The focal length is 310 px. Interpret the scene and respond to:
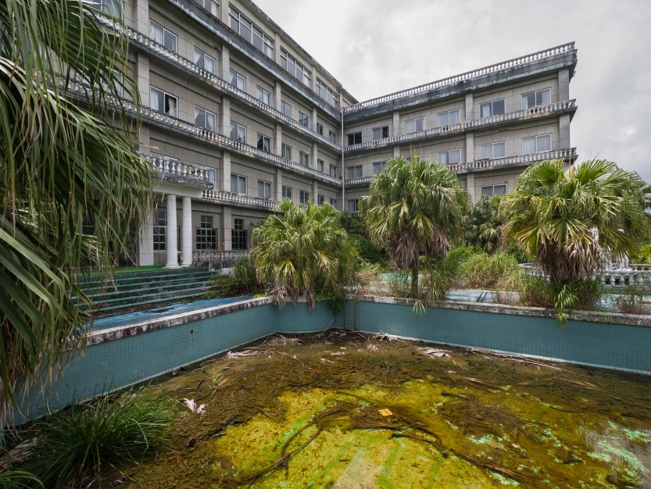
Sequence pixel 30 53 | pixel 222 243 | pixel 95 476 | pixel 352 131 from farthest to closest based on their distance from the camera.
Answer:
pixel 352 131, pixel 222 243, pixel 95 476, pixel 30 53

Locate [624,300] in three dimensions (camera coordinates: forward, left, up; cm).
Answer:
(634, -597, -112)

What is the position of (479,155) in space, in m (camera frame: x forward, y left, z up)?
(21.53, -10.45, 6.02)

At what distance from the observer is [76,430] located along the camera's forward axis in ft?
10.5

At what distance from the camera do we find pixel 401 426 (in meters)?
4.01

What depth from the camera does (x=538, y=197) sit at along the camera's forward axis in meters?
6.43

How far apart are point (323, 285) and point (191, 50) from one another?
48.8 feet

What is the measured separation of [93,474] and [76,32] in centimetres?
389

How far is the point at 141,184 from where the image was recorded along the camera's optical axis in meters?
2.38

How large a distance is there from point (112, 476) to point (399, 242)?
6568 millimetres

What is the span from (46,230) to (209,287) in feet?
28.6

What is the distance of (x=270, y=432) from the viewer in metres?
3.91

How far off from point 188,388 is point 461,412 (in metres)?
4.14

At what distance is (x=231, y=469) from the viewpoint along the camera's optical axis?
3.24 metres

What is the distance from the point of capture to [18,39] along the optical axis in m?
1.50

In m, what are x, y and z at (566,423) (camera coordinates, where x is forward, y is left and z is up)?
(4.10, -3.13, -2.33)

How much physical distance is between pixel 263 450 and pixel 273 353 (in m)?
3.21

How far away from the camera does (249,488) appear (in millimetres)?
2979

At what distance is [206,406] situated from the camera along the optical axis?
14.7 ft

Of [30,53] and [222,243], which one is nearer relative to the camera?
[30,53]

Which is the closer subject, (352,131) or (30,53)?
(30,53)

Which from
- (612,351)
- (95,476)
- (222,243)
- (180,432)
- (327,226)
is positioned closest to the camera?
(95,476)

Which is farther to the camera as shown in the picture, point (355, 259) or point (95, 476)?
point (355, 259)
